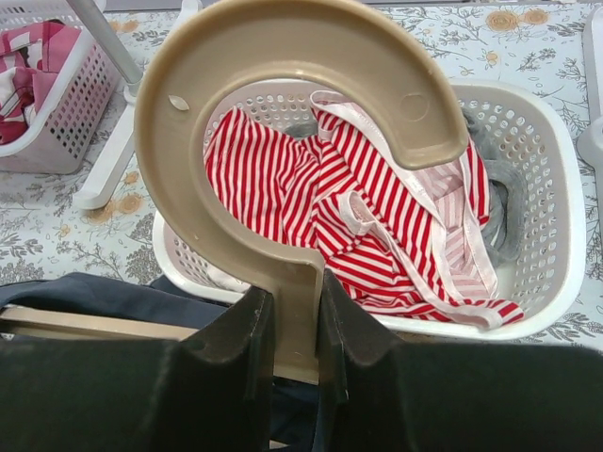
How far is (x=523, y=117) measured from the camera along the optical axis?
1.113 feet

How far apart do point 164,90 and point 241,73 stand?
17 mm

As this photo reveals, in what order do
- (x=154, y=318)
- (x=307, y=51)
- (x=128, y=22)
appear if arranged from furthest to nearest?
(x=128, y=22)
(x=154, y=318)
(x=307, y=51)

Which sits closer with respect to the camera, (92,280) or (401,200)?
(92,280)

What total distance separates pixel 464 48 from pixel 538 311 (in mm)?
366

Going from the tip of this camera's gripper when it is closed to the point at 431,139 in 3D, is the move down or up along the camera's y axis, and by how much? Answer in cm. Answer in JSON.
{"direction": "up", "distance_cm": 3.8}

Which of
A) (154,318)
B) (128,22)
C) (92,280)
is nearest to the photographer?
(92,280)

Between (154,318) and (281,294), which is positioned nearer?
(281,294)

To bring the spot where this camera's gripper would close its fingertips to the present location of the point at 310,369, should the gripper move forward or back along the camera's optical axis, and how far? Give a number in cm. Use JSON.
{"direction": "back", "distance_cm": 2.1}

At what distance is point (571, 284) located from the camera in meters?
0.260

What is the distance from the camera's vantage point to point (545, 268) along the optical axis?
295 millimetres

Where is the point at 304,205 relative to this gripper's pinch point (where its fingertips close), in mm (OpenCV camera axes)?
(4, -43, 210)

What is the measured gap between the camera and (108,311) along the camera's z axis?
22.0 centimetres

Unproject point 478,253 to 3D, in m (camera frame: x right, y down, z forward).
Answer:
(0.153, 0.021, 0.319)

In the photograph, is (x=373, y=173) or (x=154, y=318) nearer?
(x=154, y=318)

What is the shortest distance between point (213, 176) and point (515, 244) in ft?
0.996

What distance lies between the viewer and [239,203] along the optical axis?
37.5 centimetres

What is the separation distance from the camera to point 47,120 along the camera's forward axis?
405 mm

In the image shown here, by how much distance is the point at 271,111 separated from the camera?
413 millimetres

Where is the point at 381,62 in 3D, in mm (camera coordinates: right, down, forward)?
(16, -34, 74)

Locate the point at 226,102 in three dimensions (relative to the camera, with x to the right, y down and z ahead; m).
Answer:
(-0.081, -0.138, 0.399)

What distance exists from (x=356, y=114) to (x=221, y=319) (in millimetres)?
286

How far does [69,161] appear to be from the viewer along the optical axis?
1.563 feet

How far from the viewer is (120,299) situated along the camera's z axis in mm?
231

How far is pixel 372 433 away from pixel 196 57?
0.074 metres

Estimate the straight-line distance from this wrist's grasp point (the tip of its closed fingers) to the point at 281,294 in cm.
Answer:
3.7

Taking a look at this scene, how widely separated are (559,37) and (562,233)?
0.321 metres
